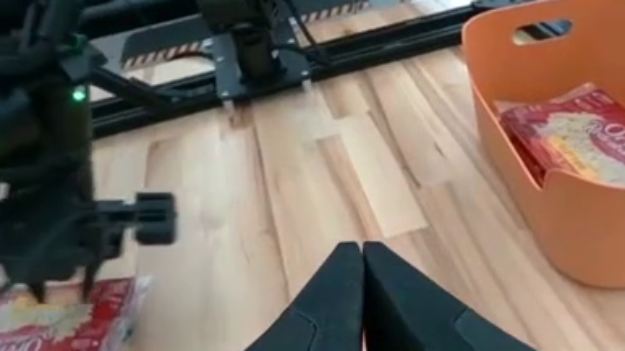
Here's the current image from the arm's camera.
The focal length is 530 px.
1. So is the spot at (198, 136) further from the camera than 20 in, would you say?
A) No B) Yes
B
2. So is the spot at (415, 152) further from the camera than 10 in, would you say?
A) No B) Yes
B
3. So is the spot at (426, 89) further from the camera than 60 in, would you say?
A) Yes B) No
B
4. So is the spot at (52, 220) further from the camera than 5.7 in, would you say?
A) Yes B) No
A
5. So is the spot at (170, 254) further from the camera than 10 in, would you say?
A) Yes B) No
A
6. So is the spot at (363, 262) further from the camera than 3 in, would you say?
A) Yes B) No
A
